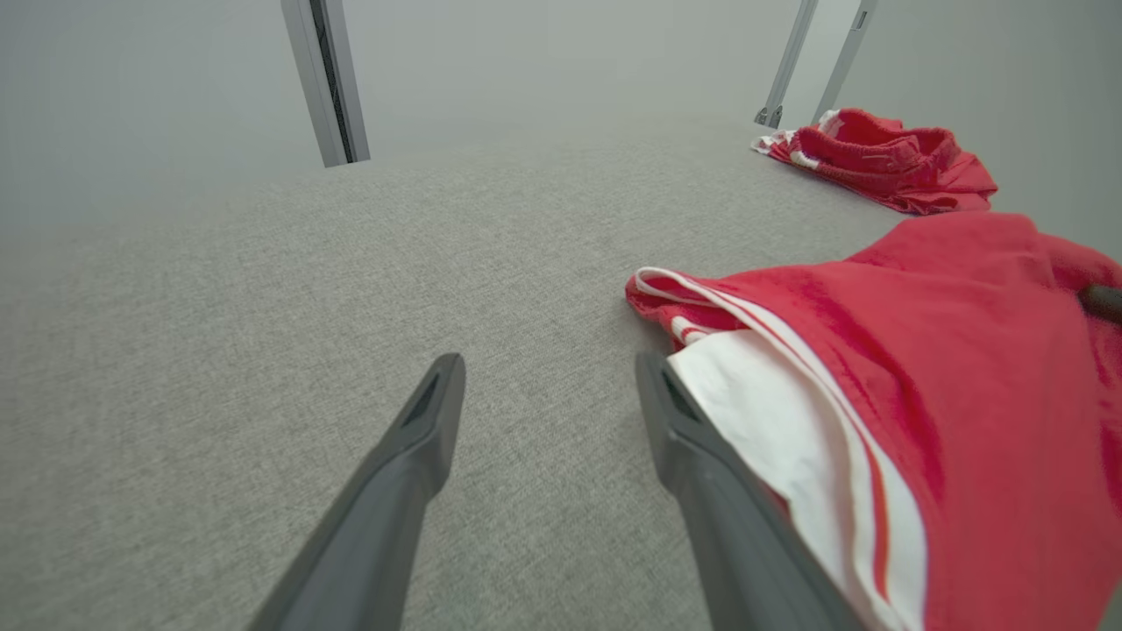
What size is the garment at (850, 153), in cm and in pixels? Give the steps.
Physical size ≈ 18.2 cm
Endpoints: (770, 135), (997, 187)
Apparent size = √((997 − 770)² + (187 − 135)²) = 233 px
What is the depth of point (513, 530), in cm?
12.3
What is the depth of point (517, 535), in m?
0.122
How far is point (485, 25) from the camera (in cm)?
59.3
